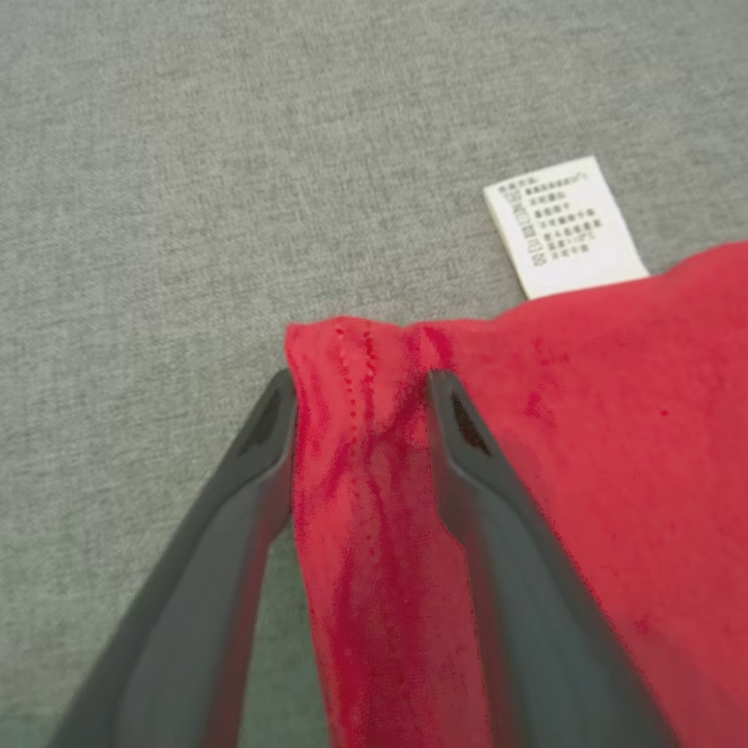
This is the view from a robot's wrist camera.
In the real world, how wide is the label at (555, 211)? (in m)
0.026 metres
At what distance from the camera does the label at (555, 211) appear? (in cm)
10.9 centimetres
